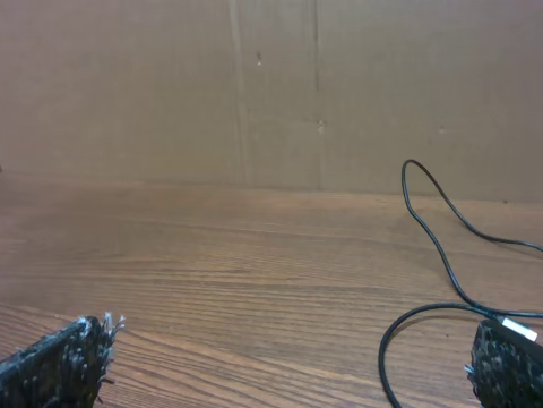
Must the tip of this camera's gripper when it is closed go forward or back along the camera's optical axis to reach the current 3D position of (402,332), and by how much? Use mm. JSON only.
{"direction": "forward", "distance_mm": 239}

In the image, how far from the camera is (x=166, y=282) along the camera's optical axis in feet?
1.467

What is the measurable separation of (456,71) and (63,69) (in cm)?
72.8

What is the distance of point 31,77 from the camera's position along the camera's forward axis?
79.6cm

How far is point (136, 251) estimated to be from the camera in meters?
0.523

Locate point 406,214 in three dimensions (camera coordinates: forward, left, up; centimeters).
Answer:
(54.0, -20.4, -1.6)

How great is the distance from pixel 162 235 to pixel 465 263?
1.363 feet

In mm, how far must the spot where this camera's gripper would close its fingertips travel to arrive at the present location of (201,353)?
275

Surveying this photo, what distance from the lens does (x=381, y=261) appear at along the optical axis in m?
0.441

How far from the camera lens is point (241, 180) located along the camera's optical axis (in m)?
0.709

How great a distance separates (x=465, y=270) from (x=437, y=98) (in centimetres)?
26.5

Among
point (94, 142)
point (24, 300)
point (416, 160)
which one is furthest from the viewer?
point (94, 142)

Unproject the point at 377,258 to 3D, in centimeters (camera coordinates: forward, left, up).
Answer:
(44.4, -13.1, -6.7)

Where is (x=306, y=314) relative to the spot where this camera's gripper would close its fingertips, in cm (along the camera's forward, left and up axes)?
(27.6, -3.0, -7.7)

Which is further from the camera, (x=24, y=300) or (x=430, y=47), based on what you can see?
(x=430, y=47)

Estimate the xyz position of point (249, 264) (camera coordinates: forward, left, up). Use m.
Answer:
(0.464, 0.026, -0.076)

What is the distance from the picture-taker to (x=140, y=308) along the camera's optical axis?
408 mm

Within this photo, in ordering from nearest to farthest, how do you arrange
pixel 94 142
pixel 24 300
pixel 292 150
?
1. pixel 24 300
2. pixel 292 150
3. pixel 94 142

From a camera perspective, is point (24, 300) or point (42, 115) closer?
point (24, 300)

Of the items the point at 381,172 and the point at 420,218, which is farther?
the point at 381,172

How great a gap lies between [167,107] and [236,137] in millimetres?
148

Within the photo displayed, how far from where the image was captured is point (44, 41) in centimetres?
74.5

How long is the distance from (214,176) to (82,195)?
0.872ft

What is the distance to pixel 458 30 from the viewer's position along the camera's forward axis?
0.485 metres

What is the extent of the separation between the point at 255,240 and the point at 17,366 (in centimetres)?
44.7

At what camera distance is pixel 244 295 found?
0.410 meters

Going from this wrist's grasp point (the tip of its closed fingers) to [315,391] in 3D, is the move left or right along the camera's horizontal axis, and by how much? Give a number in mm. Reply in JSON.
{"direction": "right", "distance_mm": 29}
